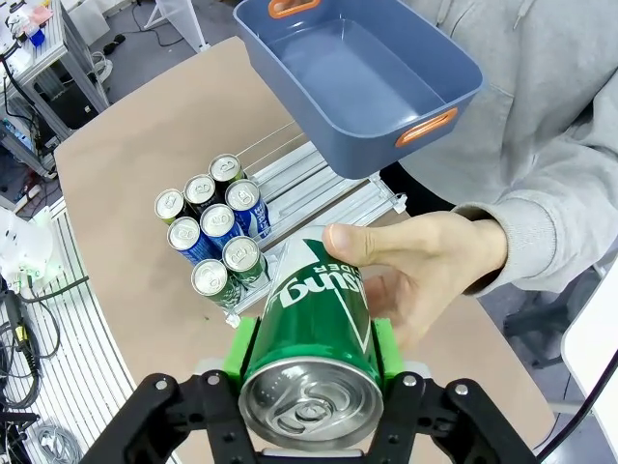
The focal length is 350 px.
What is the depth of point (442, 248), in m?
0.203
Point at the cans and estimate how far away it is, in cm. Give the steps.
Position in the image: (217, 233)
Edges: (206, 235), (234, 216)
Size in pixels = sqrt((234 - 206)^2 + (235 - 216)^2) = 34 px
Physical size ≈ 4.9 cm
Depth = focal length * physical size / size in pixels = 350 * 4.9 / 34 = 50.4 cm
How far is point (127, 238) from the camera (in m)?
0.641
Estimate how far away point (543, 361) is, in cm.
132.2
